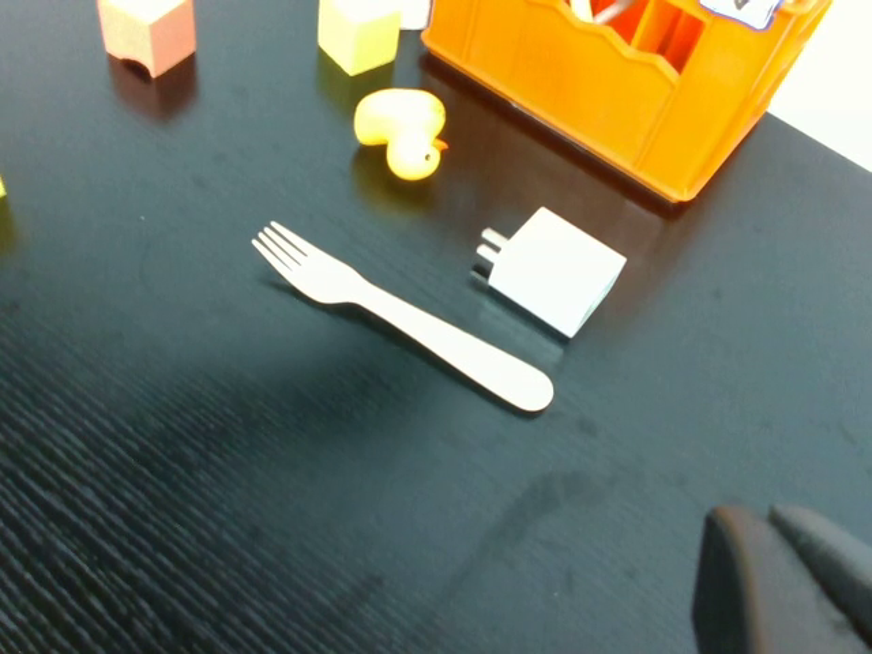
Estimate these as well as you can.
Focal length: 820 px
Input: With y pointing up, when moving the mouse from the pale handle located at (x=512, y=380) to the orange cube located at (x=150, y=33), is the vertical offset negative or positive?
a) negative
b) positive
Output: b
Input: Which direction, left or right from the camera's perspective, does the duck travel if someone pushes it directly away from the orange cube located at (x=150, y=33)?
a) left
b) right
Output: b
Input: If a tool must reach the orange cube located at (x=150, y=33) from the side not facing the white charger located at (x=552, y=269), is that left or right, from the camera's view?
a) left
b) right
Output: a
Input: Suppose the picture is reflected across a vertical line. Would the white charger then sit to the left or right of the duck?
a) right
b) left
Output: b
